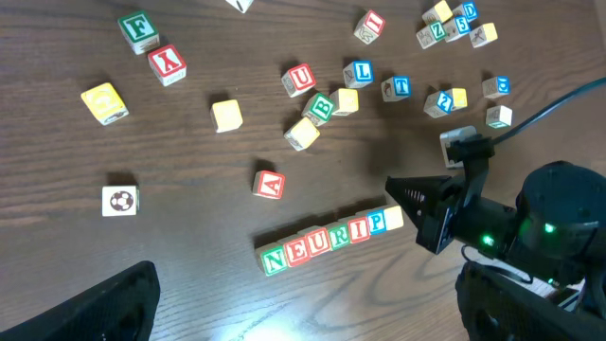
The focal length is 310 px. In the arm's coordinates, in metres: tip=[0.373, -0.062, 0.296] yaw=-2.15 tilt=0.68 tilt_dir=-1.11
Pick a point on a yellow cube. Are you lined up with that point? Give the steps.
Yellow cube: at (225, 114)
Going straight down, the gripper lands at: (207, 225)
Error right in the picture ≈ 0.011 m
Error up in the picture ≈ 0.131 m
Picture right, in the arm's axes = (cos(yaw), sin(yaw)) = (cos(-2.15), sin(-2.15)) = (-0.547, -0.837)
Picture up, in the arm's axes = (-sin(yaw), cos(yaw)) = (0.837, -0.547)
Move = error right × picture right + error up × picture up = 0.011 × (-0.547, -0.837) + 0.131 × (0.837, -0.547) = (0.104, -0.081) m
New position = tip + move = (0.373, -0.062) + (0.104, -0.081) = (0.477, -0.143) m
Length of the move = √(0.104² + (-0.081)²) = 0.132 m
Lined up (within 0.02 m)? 0.132 ≥ 0.02, so no
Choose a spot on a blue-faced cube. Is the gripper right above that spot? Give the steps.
Blue-faced cube: at (358, 75)
Going straight down, the gripper lands at: (207, 225)
Error right in the picture ≈ 0.190 m
Error up in the picture ≈ 0.210 m
Picture right, in the arm's axes = (cos(yaw), sin(yaw)) = (cos(-2.15), sin(-2.15)) = (-0.547, -0.837)
Picture up, in the arm's axes = (-sin(yaw), cos(yaw)) = (0.837, -0.547)
Move = error right × picture right + error up × picture up = 0.190 × (-0.547, -0.837) + 0.210 × (0.837, -0.547) = (0.072, -0.274) m
New position = tip + move = (0.373, -0.062) + (0.072, -0.274) = (0.445, -0.336) m
Length of the move = √(0.072² + (-0.274)²) = 0.283 m
Lined up (within 0.02 m)? 0.283 ≥ 0.02, so no
